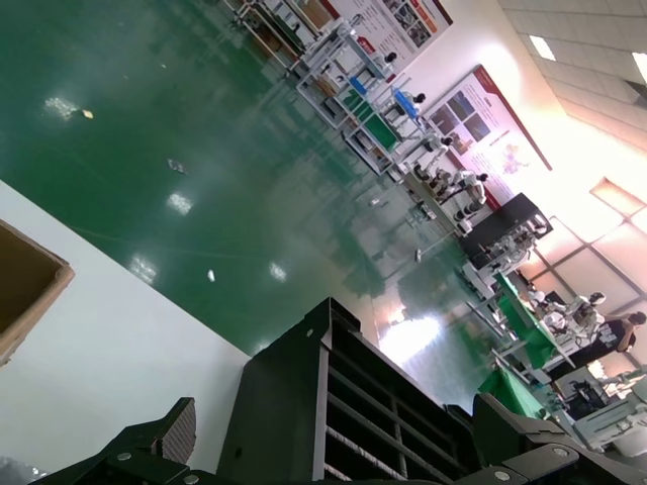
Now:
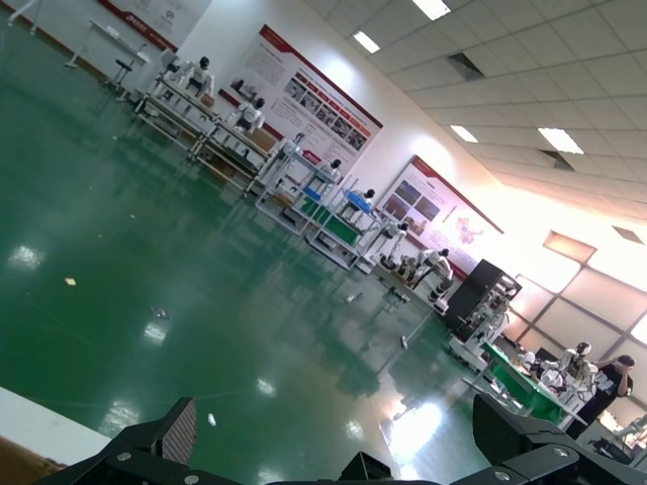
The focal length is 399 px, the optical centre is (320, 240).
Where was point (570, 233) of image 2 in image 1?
[624, 184]
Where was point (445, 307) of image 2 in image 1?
[468, 229]
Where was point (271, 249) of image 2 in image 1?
[305, 138]
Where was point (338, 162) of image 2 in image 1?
[393, 55]
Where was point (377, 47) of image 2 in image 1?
out of view
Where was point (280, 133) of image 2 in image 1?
[337, 11]
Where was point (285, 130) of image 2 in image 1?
[343, 8]
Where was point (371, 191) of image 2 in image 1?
[422, 96]
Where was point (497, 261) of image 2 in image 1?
[535, 198]
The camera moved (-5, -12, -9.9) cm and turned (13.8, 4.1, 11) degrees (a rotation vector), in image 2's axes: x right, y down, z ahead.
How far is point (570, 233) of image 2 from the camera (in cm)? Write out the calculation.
In image 1: (624, 184)
Lens distortion: small
Corrected for the turn = (624, 184) rotated by (-13.8, -4.1, -11) degrees = (570, 230)
Disparity in y = 230 - 233 = -3 px, too small to triangulate
Estimated depth ≈ 821.7 cm
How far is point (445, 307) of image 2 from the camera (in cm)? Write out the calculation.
In image 1: (468, 229)
Lens distortion: small
Corrected for the turn = (468, 229) rotated by (-13.8, -4.1, -11) degrees = (443, 299)
Disparity in y = 299 - 307 = -8 px, too small to triangulate
Estimated depth ≈ 504.2 cm
